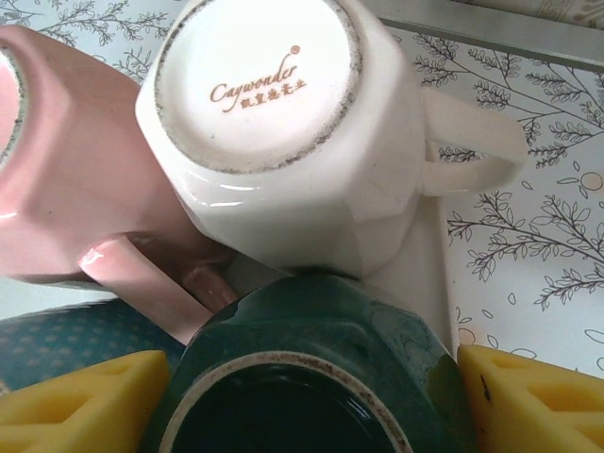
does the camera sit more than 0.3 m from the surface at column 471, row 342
nope
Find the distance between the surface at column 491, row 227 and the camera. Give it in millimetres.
about 173 mm
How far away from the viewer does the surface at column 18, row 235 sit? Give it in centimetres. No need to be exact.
about 9 cm
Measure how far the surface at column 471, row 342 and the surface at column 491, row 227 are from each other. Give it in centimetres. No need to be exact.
about 5 cm
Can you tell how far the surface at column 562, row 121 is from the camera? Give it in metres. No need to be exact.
about 0.18 m
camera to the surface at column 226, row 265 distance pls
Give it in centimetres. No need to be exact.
about 18 cm
